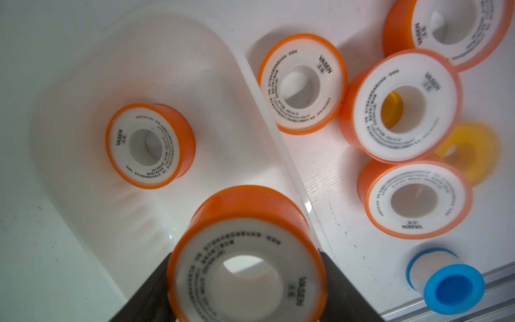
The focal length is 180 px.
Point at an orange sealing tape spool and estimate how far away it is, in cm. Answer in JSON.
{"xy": [149, 133], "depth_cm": 16.6}
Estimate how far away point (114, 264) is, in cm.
13.9
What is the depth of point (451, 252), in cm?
18.8
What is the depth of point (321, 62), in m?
0.138
